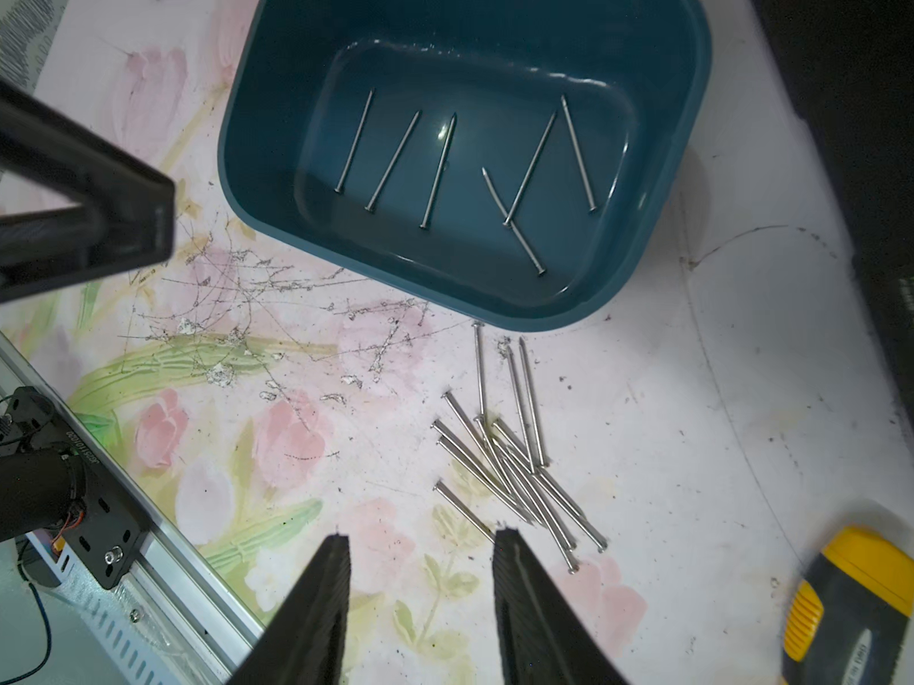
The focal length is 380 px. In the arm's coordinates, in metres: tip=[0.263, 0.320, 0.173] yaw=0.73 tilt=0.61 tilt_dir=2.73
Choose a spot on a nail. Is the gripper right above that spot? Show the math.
Nail: pixel (371, 89)
Spot straight below the gripper: (488, 441)
Gap right in the image ≈ -0.079 m
Gap up in the image ≈ 0.229 m
Image right, in the arm's axes = (cos(yaw), sin(yaw)) = (cos(0.73), sin(0.73)) = (0.745, 0.667)
Image up, in the arm's axes = (-sin(yaw), cos(yaw)) = (-0.667, 0.745)
Move = gap right × image right + gap up × image up = -0.079 × (0.745, 0.667) + 0.229 × (-0.667, 0.745) = (-0.212, 0.118) m
New position = tip + move = (0.263, 0.320) + (-0.212, 0.118) = (0.051, 0.438) m
Length of the move = √((-0.212)² + 0.118²) = 0.243 m
Lined up (within 0.02 m)? 0.243 ≥ 0.02, so no
